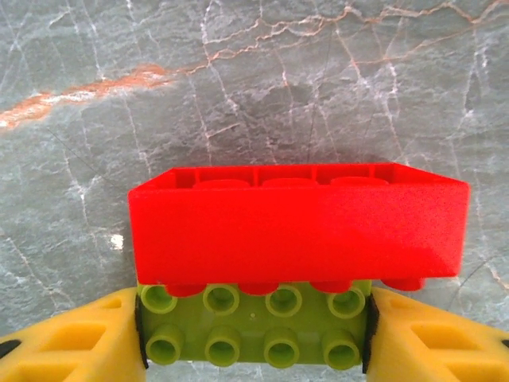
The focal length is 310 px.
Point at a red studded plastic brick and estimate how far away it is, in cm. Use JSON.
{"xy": [257, 227], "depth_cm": 5.9}
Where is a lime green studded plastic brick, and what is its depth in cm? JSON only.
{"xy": [223, 326], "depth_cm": 8.3}
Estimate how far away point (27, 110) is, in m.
0.084
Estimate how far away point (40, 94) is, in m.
0.083
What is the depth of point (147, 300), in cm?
7.9
